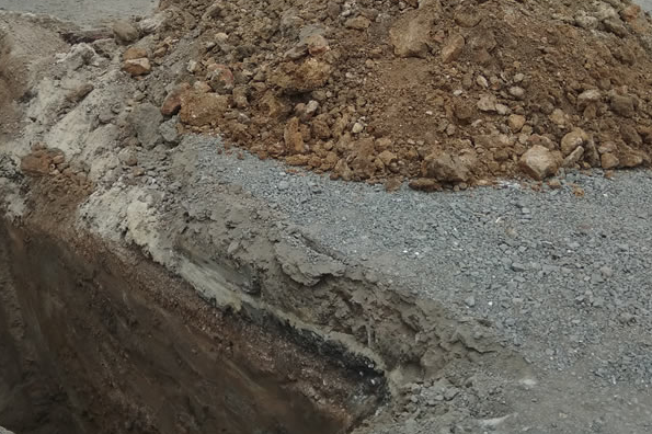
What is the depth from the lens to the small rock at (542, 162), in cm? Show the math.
Edges: (519, 162), (559, 162)
True size across the view: about 24.7 cm
Apparent size = 559 - 519 = 40 px
Focal length: about 830 px
Distance = focal length * true size / apparent size = 830 * 24.7 / 40 = 512.5 cm
